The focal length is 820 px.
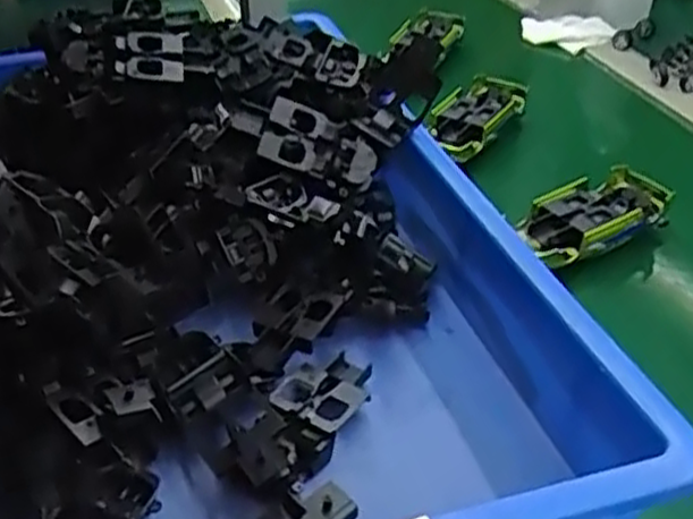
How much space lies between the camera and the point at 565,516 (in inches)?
13.08

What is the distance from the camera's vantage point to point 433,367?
1.618ft

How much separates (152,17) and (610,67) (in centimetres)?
49.4

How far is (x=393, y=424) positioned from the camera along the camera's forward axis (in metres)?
0.443

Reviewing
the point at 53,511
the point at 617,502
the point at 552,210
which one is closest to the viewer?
the point at 617,502

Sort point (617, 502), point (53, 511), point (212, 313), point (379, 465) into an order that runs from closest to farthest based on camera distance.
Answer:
point (617, 502)
point (53, 511)
point (379, 465)
point (212, 313)

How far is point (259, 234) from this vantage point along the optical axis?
515 mm

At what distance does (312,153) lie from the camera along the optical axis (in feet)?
1.819

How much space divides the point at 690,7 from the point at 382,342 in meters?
0.782

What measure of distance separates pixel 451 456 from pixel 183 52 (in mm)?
331

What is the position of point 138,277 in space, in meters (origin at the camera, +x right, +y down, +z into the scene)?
(-0.114, 0.010, 0.440)

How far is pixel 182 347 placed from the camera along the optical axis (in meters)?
0.449

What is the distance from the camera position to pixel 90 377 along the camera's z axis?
0.443m

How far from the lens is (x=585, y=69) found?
0.897 m

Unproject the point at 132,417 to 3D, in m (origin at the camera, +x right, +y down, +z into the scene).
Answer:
(-0.112, 0.083, 0.418)

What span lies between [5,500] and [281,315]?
0.180 metres

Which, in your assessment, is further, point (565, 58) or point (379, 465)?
point (565, 58)

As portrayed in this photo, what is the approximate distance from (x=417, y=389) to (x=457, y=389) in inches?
1.09

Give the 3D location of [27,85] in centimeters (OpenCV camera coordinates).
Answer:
(-22.6, -12.4, 56.5)

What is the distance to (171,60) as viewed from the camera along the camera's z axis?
1.840ft

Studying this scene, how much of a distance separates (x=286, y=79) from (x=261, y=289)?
18.1 centimetres

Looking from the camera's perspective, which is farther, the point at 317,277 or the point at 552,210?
the point at 552,210

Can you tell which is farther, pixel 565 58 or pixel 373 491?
pixel 565 58
